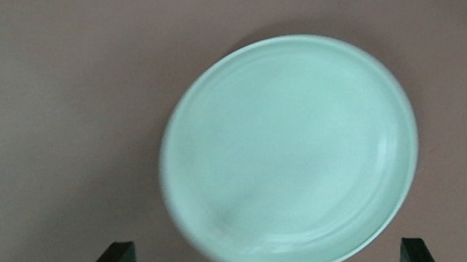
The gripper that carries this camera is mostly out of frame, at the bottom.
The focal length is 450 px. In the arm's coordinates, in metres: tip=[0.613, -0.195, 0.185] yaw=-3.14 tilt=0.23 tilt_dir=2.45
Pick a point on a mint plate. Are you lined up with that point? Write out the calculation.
Mint plate: pixel (288, 153)
Spot straight below the gripper: (241, 105)
Offset right in the image ≈ 0.036 m
Offset up in the image ≈ -0.044 m
Image right, in the arm's axes = (cos(yaw), sin(yaw)) = (cos(-3.14), sin(-3.14)) = (-1.000, -0.002)
Image up, in the arm's axes = (-sin(yaw), cos(yaw)) = (0.002, -1.000)
Move = offset right × image right + offset up × image up = 0.036 × (-1.000, -0.002) + (-0.044) × (0.002, -1.000) = (-0.036, 0.044) m
Goal = tip + move = (0.613, -0.195) + (-0.036, 0.044) = (0.577, -0.151) m
Length of the move = √((-0.036)² + 0.044²) = 0.057 m
Lined up (within 0.02 m)? 0.057 ≥ 0.02, so no
